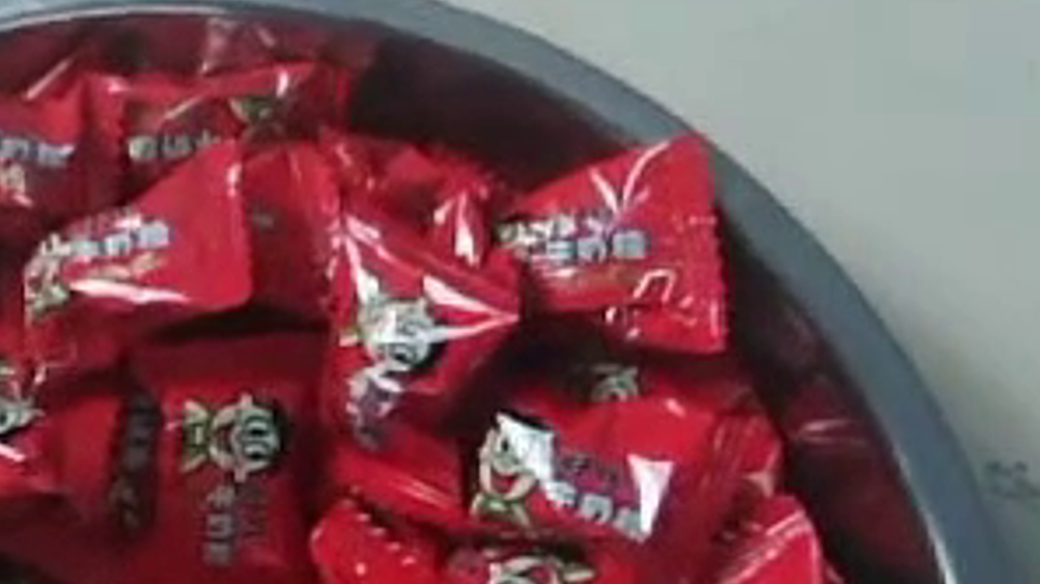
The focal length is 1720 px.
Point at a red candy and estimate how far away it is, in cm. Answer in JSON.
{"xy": [611, 239], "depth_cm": 23.5}
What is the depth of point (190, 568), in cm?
25.3
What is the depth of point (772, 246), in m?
0.232
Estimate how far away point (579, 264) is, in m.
0.236
